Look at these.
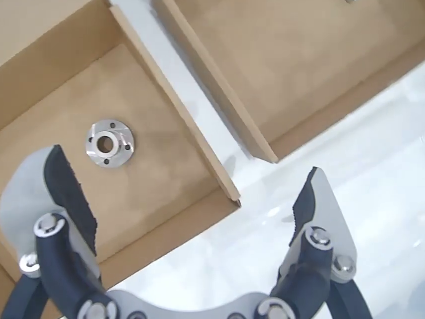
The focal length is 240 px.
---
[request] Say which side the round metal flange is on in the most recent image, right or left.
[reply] Left.
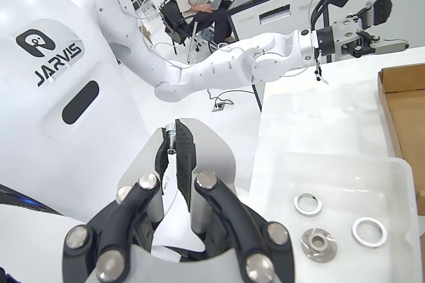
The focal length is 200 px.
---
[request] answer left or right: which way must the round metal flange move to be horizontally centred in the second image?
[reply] Left.
